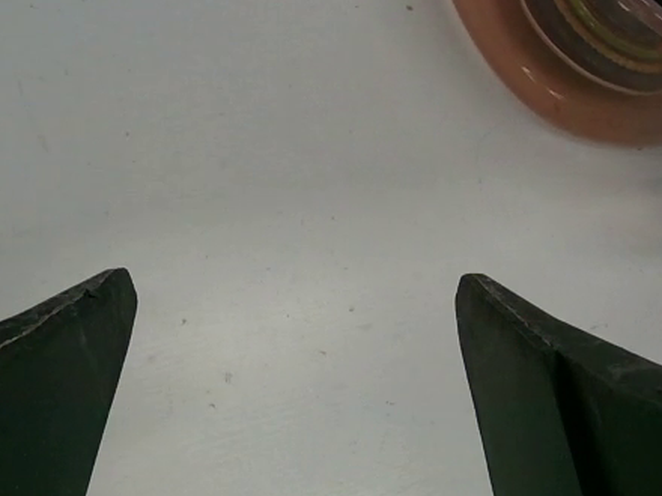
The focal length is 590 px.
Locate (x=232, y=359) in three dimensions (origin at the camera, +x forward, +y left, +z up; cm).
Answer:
(37.8, 6.3, -7.1)

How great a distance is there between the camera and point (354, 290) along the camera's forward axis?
1.390 feet

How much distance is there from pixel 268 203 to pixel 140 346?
0.132 metres

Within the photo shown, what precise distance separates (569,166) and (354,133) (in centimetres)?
21.2

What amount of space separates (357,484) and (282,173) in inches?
8.60

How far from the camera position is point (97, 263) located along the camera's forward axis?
36.8cm

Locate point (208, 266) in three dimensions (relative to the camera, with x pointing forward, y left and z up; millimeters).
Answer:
(393, 82, -12)

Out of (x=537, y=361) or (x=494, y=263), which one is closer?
(x=537, y=361)

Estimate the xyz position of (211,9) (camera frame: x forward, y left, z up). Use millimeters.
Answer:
(465, 97, 193)

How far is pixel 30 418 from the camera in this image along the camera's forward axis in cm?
9.9

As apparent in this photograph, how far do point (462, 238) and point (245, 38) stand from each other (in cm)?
23.6

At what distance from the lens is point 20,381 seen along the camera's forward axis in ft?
0.310

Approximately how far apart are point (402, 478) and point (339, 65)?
1.053ft

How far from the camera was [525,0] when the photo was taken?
1.832 feet

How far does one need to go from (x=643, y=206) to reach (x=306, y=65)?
0.340 metres

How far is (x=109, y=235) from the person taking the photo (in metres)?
0.376

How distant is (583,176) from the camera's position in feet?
1.780

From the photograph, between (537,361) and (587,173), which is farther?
(587,173)

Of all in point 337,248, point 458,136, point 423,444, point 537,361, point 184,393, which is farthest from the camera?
point 458,136

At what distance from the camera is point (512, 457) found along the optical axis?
0.112 metres

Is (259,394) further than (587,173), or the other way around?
(587,173)

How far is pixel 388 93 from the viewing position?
1.631ft

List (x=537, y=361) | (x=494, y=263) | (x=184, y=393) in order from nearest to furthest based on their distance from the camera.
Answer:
1. (x=537, y=361)
2. (x=184, y=393)
3. (x=494, y=263)
